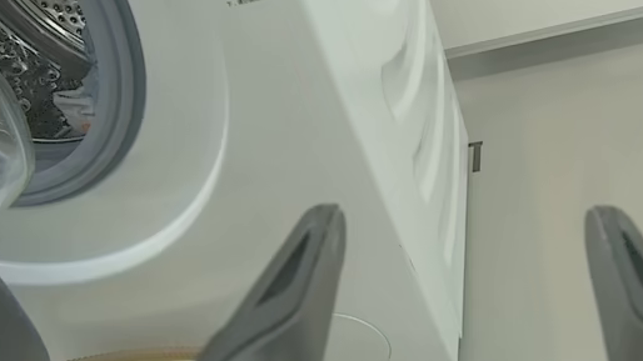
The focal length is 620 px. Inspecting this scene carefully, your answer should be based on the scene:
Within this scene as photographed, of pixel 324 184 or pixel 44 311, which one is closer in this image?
pixel 324 184

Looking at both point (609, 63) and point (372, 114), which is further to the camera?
point (609, 63)

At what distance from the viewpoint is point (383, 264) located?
50.6 cm

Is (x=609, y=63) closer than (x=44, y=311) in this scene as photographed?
No

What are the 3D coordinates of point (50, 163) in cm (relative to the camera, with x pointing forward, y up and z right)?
(54.5, 1.3, -21.6)

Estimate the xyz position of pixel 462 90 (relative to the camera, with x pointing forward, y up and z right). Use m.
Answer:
(1.153, 0.173, 0.265)

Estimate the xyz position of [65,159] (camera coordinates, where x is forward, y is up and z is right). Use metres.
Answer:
(0.529, 0.015, -0.198)

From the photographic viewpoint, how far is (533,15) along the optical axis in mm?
1027

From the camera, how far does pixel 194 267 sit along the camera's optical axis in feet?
1.782

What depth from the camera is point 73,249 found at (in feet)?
1.900

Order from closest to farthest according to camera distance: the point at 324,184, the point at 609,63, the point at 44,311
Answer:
the point at 324,184 < the point at 44,311 < the point at 609,63

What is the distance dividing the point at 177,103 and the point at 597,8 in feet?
2.657

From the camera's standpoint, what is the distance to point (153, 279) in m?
0.562

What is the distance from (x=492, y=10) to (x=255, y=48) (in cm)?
73.5

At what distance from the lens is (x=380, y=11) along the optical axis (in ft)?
1.864

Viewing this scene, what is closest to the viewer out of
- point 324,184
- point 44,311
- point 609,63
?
point 324,184

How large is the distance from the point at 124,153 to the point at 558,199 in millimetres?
536

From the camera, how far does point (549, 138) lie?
0.910 metres

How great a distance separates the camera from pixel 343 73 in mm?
430

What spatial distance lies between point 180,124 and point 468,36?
2.363ft

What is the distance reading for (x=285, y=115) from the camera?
1.442 ft

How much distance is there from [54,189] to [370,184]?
0.263m

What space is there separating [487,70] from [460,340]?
0.698 metres
